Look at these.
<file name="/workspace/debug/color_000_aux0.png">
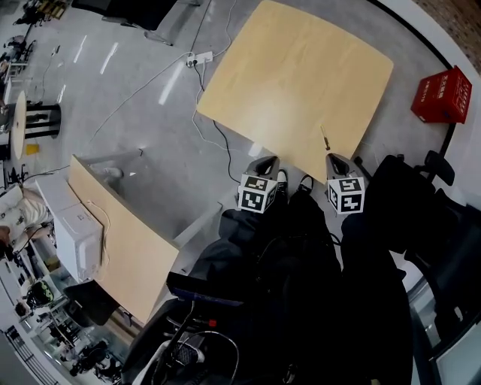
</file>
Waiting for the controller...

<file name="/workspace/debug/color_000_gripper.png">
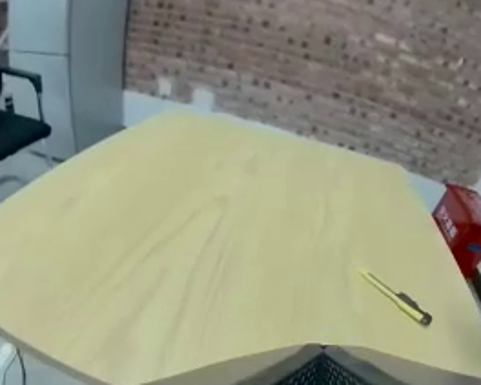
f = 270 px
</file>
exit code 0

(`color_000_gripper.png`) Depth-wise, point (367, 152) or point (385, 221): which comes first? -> Point (385, 221).
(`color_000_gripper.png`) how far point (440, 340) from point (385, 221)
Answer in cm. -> 20.5 cm.
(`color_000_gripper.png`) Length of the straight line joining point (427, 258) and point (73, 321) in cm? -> 39.8 cm.
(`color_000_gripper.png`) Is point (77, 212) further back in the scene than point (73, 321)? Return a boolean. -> True
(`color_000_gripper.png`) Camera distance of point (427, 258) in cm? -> 30.5 cm.
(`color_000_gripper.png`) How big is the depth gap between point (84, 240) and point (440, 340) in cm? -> 8.4 cm.
